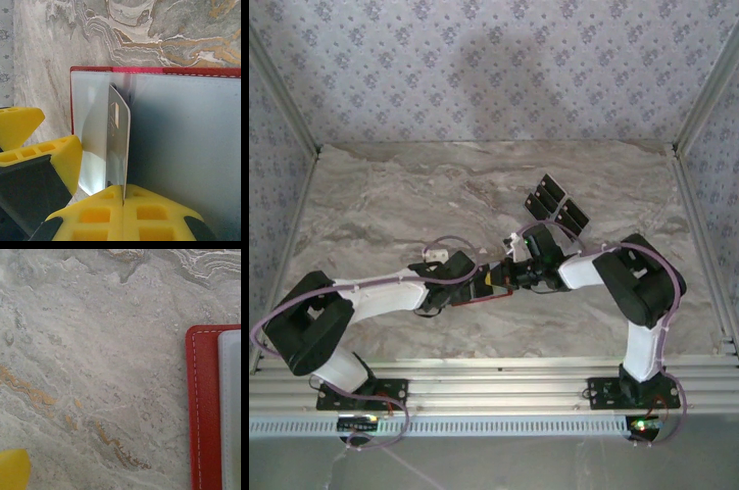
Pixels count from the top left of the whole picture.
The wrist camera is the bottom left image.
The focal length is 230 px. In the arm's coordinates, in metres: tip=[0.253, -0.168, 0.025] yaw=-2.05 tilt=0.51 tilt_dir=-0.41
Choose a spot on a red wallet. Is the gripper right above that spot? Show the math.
Red wallet: at (203, 429)
Spot straight below the gripper: (141, 454)
Gap right in the image: about 0.027 m
Gap up in the image: about 0.013 m
Image right, in the arm's axes = (cos(yaw), sin(yaw)) = (cos(-2.05), sin(-2.05)) = (-0.461, -0.887)
Image up, in the arm's axes = (-sin(yaw), cos(yaw)) = (0.887, -0.461)
Move = gap right * image right + gap up * image up = 0.027 * (-0.461, -0.887) + 0.013 * (0.887, -0.461) = (-0.001, -0.030) m
Target = tip + move = (0.253, -0.168) + (-0.001, -0.030) = (0.252, -0.198) m
Length of the move = sqrt((-0.001)^2 + (-0.030)^2) = 0.030 m
Lined up (within 0.02 m)? 0.030 >= 0.02, so no
